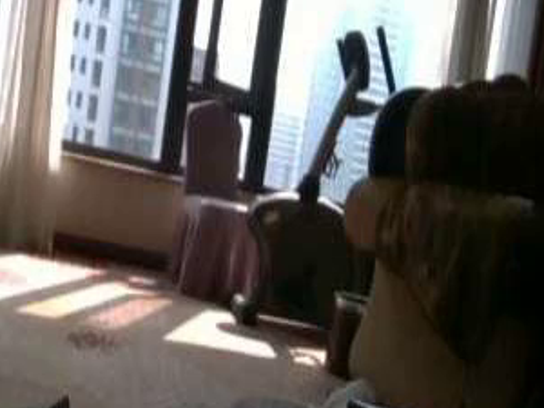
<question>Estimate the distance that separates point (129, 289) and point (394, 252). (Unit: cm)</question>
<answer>166.3 centimeters</answer>
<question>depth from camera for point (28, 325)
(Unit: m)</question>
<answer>2.147 meters</answer>
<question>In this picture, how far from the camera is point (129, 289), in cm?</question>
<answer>311.7 centimeters</answer>
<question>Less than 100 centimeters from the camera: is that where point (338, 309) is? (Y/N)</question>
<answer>N</answer>
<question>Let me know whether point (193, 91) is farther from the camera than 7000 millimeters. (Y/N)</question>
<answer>N</answer>
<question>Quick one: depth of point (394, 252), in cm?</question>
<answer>193.6 centimeters</answer>
